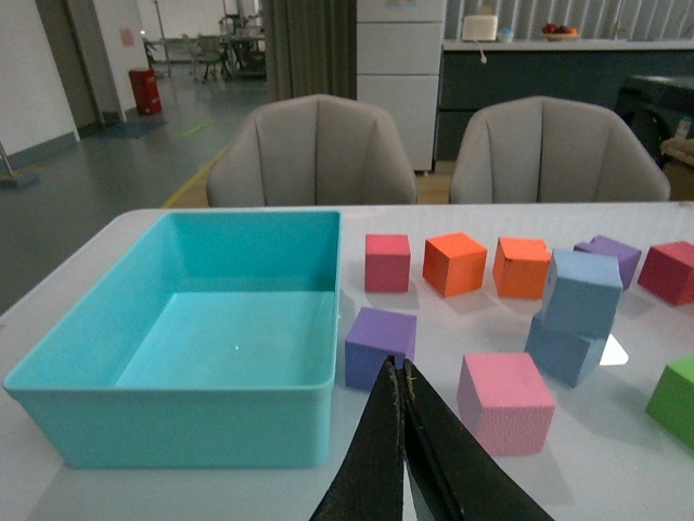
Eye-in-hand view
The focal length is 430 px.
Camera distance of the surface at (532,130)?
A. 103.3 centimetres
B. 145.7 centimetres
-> A. 103.3 centimetres
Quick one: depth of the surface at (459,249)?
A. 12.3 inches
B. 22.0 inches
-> B. 22.0 inches
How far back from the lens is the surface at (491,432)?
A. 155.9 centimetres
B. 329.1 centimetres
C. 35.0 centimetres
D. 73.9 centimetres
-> C. 35.0 centimetres
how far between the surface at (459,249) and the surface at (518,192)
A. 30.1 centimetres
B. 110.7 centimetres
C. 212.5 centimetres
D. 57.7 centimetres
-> D. 57.7 centimetres
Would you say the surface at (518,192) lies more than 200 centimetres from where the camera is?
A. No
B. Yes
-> A. No
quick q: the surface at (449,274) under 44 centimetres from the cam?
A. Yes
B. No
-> B. No
